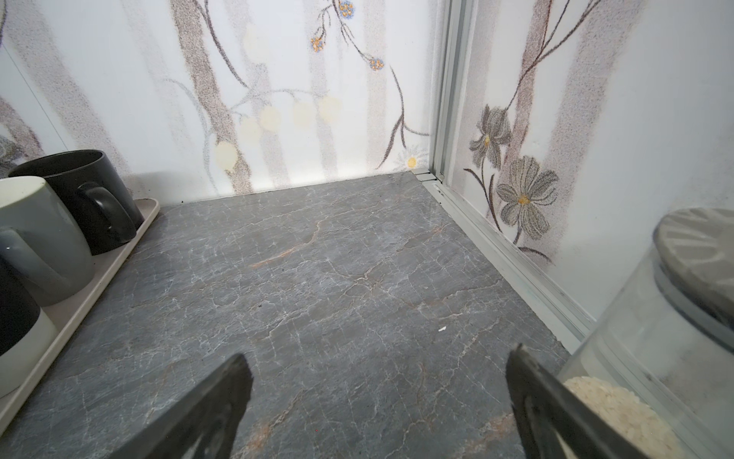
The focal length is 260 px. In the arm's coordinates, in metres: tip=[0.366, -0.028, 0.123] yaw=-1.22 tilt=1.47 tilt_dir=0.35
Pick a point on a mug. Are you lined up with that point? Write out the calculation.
Mug: pixel (80, 174)
Spot straight below the gripper: below the picture
Offset right in the picture ≈ -0.313 m
Offset up in the picture ≈ 0.208 m
Picture right, in the arm's axes = (cos(yaw), sin(yaw)) = (cos(-1.22), sin(-1.22)) = (0.344, -0.939)
Picture up, in the arm's axes = (-sin(yaw), cos(yaw)) = (0.939, 0.344)
Move = offset right · picture right + offset up · picture up = -0.313 · (0.344, -0.939) + 0.208 · (0.939, 0.344) = (0.088, 0.365) m
Goal = tip + move = (0.366, -0.028) + (0.088, 0.365) = (0.454, 0.337) m
Length of the move = √(0.088² + 0.365²) = 0.375 m
Lined up (within 0.02 m)? 0.375 ≥ 0.02, so no
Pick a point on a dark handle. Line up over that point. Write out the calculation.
Dark handle: pixel (120, 228)
Spot straight below the gripper: below the picture
Offset right in the picture ≈ -0.286 m
Offset up in the picture ≈ 0.191 m
Picture right, in the arm's axes = (cos(yaw), sin(yaw)) = (cos(-1.22), sin(-1.22)) = (0.344, -0.939)
Picture up, in the arm's axes = (-sin(yaw), cos(yaw)) = (0.939, 0.344)
Move = offset right · picture right + offset up · picture up = -0.286 · (0.344, -0.939) + 0.191 · (0.939, 0.344) = (0.081, 0.334) m
Goal = tip + move = (0.366, -0.028) + (0.081, 0.334) = (0.447, 0.306) m
Length of the move = √(0.081² + 0.334²) = 0.344 m
Already lined up (within 0.02 m)? 0.344 ≥ 0.02, so no
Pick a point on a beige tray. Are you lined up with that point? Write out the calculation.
Beige tray: pixel (72, 305)
Spot straight below the gripper: below the picture
Offset right in the picture ≈ -0.298 m
Offset up in the picture ≈ 0.123 m
Picture right, in the arm's axes = (cos(yaw), sin(yaw)) = (cos(-1.22), sin(-1.22)) = (0.344, -0.939)
Picture up, in the arm's axes = (-sin(yaw), cos(yaw)) = (0.939, 0.344)
Move = offset right · picture right + offset up · picture up = -0.298 · (0.344, -0.939) + 0.123 · (0.939, 0.344) = (0.013, 0.322) m
Goal = tip + move = (0.366, -0.028) + (0.013, 0.322) = (0.379, 0.294) m
Length of the move = √(0.013² + 0.322²) = 0.322 m
Lined up (within 0.02 m)? 0.322 ≥ 0.02, so no
